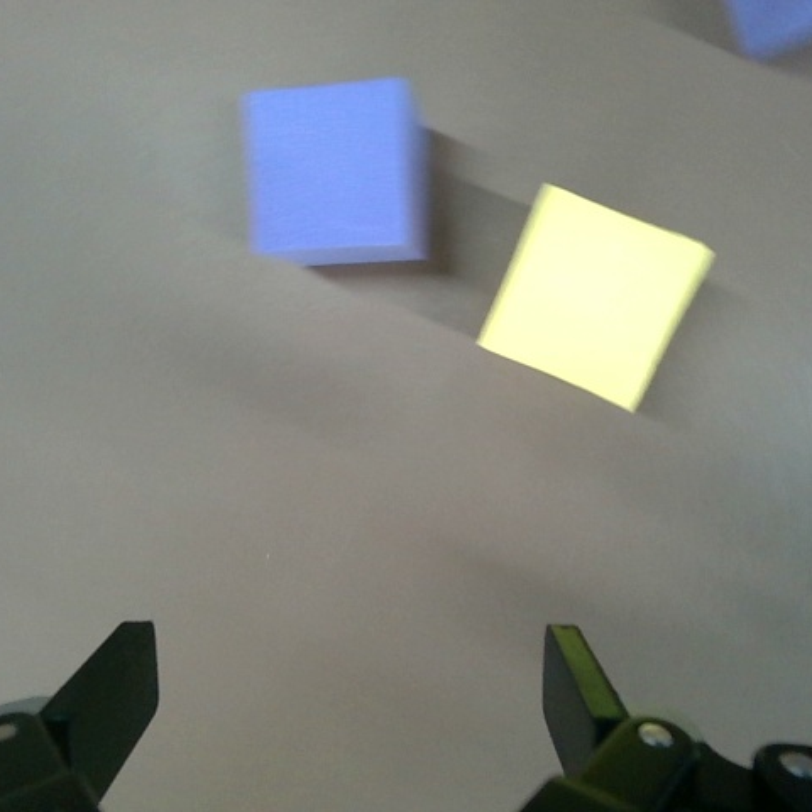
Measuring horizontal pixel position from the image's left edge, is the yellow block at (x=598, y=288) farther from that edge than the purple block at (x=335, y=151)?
yes
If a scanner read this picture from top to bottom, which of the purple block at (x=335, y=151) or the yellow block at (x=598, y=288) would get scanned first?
the purple block
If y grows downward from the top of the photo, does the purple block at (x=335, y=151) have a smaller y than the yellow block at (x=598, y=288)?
yes
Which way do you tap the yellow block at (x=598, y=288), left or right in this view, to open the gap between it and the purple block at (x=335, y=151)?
right
